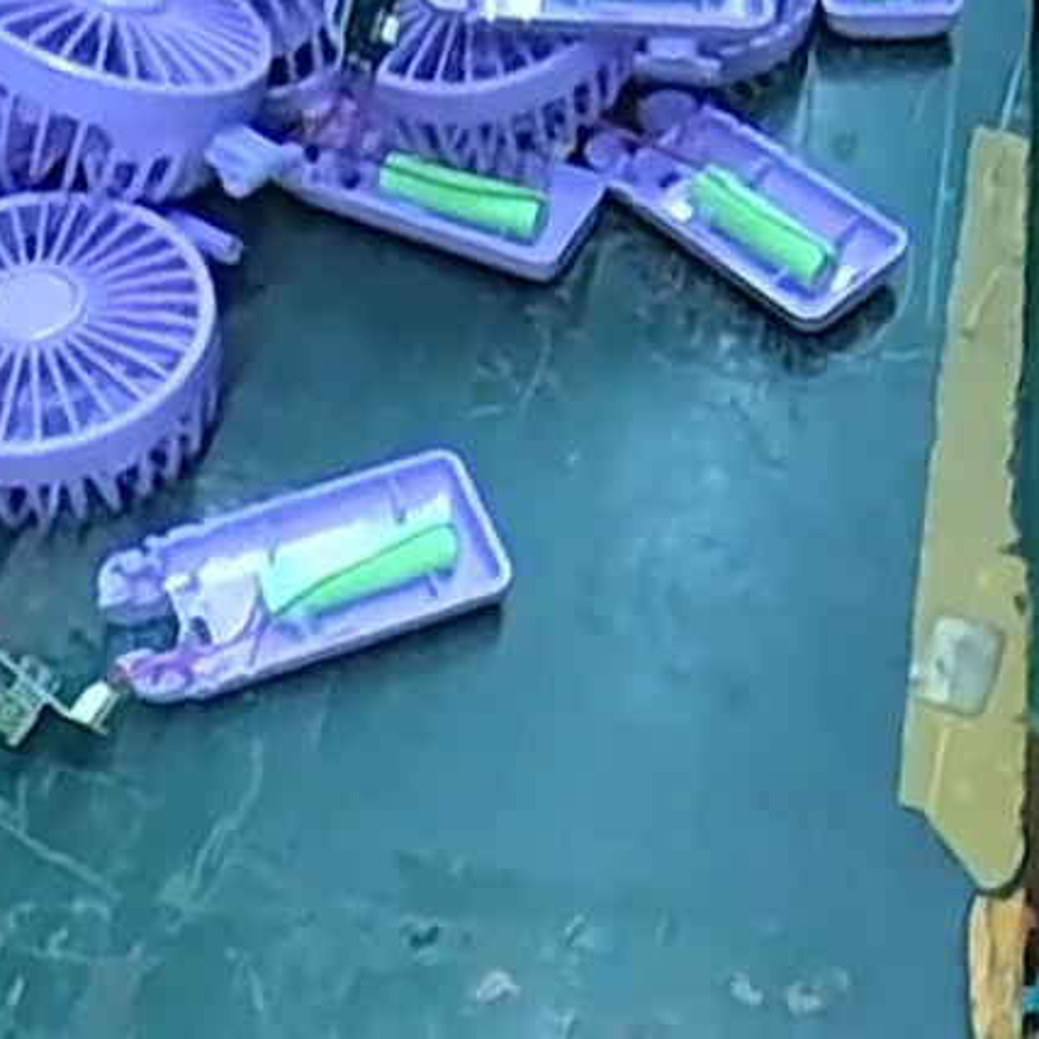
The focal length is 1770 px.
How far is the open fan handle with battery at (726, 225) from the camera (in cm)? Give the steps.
Opposite edges: (604, 128), (855, 308)
Physical size ≈ 8.9 cm
Apparent size = √((855 − 604)² + (308 − 128)²) = 309 px
Depth = focal length × physical size ÷ apparent size = 1770 × 8.9 ÷ 309 = 51.0 cm
